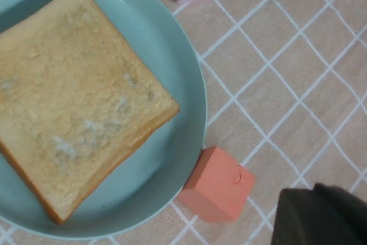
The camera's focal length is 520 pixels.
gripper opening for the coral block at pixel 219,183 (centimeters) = 4.1
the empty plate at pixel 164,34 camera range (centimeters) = 38.1
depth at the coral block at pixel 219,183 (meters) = 0.337
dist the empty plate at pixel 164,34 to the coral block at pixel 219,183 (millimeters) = 116
